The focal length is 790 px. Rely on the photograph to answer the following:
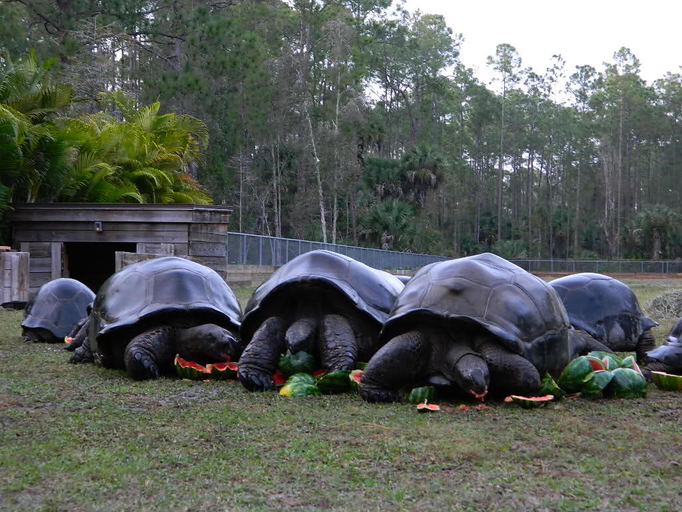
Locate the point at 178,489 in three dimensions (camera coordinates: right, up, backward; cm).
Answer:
(-58, -84, -283)

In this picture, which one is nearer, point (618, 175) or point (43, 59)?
point (43, 59)

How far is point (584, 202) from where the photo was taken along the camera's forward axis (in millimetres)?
72250

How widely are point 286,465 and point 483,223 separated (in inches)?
2418

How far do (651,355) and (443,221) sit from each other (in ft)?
200

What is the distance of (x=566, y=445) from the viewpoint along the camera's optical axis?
348 cm

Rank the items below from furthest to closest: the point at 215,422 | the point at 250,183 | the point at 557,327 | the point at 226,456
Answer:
the point at 250,183 → the point at 557,327 → the point at 215,422 → the point at 226,456

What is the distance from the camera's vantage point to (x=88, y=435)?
11.9 feet

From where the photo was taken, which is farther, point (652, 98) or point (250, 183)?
point (652, 98)

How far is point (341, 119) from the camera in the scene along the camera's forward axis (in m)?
43.2

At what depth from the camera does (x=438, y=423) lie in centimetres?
396

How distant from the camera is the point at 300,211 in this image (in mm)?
42656

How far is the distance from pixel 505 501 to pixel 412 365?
187 cm

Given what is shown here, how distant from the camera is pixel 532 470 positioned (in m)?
3.07

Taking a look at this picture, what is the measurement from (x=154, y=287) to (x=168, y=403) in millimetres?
1411

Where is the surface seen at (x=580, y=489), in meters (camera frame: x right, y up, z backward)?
(0.86, -0.83, -2.82)

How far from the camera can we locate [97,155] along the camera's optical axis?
17812mm

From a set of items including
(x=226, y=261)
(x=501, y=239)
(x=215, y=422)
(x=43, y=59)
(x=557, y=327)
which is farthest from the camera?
(x=501, y=239)

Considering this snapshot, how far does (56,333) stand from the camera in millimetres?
8016

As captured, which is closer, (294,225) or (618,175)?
(294,225)

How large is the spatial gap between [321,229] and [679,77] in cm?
4454

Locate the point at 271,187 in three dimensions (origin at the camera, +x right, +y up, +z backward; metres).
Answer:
(-3.70, 3.63, -41.88)

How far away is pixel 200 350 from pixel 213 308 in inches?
12.7
